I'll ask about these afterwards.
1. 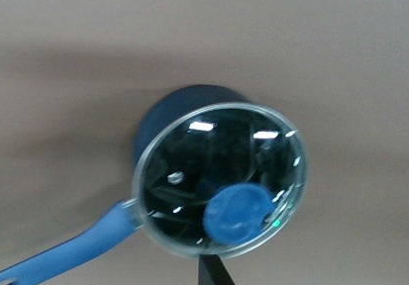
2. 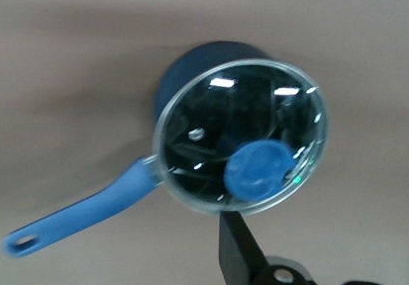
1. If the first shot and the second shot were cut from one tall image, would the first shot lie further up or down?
Up
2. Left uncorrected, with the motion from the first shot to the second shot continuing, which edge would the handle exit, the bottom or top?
Top
